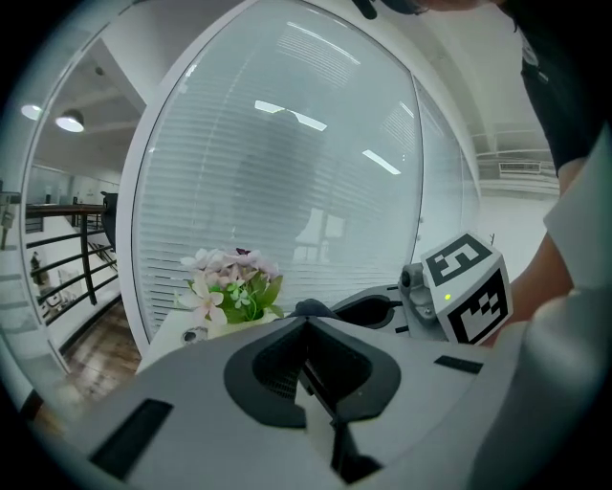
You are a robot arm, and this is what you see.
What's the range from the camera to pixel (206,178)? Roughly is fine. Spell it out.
Two hundred eighty-eight millimetres
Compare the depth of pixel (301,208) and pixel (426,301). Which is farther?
Pixel (301,208)
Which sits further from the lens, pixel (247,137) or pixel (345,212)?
Pixel (345,212)
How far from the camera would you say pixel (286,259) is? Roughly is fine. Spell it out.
Four hundred eight millimetres
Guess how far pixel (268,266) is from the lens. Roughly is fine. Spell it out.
Two hundred seventy millimetres
